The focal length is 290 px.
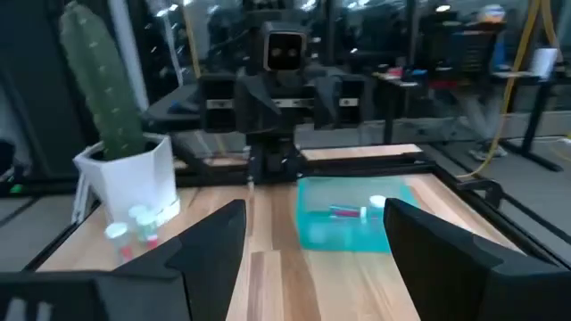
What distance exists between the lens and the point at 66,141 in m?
2.247

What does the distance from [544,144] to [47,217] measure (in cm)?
394.1

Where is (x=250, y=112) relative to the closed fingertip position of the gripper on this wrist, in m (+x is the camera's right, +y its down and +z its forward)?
(-0.052, -0.067, 0.184)

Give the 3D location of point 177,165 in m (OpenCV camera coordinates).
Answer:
(-0.272, 0.011, 0.682)

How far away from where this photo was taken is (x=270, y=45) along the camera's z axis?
30.2 cm

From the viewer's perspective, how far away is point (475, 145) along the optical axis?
2845 millimetres

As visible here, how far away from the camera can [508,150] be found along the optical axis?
9.557 ft

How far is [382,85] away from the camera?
2594 millimetres

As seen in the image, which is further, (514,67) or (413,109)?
(413,109)

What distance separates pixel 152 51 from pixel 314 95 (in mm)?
3574

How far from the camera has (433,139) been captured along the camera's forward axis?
3214 mm

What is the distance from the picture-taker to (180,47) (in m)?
3.294

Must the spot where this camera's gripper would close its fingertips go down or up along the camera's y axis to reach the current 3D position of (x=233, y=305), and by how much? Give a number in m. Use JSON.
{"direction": "down", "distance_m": 0.157}

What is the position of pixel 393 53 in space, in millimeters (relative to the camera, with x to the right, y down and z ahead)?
(1187, -1238, 3326)

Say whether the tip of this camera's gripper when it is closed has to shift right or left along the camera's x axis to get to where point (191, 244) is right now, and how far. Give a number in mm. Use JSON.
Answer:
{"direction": "left", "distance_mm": 35}

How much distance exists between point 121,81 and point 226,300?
1.511 feet

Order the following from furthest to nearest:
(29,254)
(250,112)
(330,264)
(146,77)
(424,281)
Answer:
(146,77)
(29,254)
(330,264)
(250,112)
(424,281)

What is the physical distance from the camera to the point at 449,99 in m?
3.226

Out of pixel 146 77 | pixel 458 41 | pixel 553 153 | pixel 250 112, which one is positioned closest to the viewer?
pixel 250 112

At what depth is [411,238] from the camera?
85mm

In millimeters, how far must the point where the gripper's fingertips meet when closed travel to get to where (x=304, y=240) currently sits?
334

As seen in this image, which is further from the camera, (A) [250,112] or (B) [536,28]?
(B) [536,28]

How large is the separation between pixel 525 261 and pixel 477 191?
57.7 centimetres

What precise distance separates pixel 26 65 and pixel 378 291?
272.0cm

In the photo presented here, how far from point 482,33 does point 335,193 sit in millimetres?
2186

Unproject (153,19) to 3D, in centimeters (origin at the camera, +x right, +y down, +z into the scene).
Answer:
(-151.7, -155.9, 314.2)

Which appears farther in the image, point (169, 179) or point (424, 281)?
point (169, 179)
